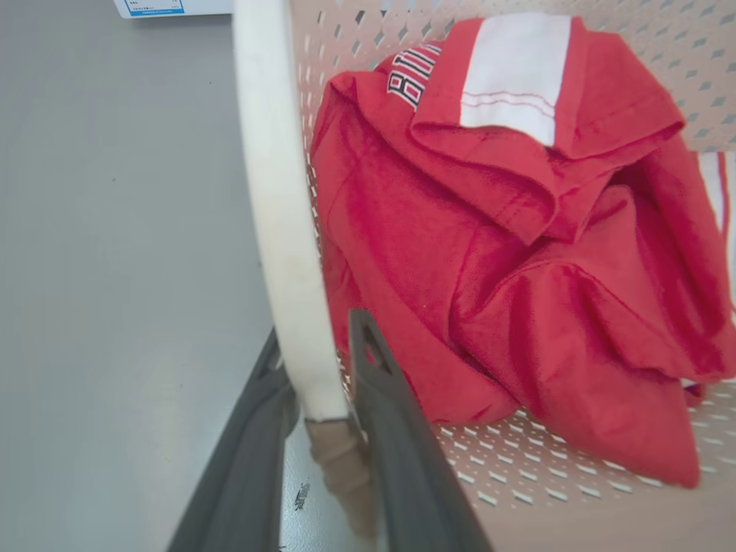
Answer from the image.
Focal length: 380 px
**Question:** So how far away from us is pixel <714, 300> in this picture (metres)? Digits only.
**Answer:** 0.173

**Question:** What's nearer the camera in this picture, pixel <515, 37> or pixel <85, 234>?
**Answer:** pixel <515, 37>

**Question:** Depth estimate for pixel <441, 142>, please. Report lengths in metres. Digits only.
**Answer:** 0.172

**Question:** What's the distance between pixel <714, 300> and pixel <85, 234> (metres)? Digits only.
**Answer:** 0.318

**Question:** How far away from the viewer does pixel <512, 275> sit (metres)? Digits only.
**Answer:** 0.170

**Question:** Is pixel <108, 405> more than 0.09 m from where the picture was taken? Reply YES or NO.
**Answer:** YES.

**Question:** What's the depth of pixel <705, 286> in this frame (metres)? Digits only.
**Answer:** 0.175

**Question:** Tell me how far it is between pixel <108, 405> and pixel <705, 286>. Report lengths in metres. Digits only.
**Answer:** 0.300

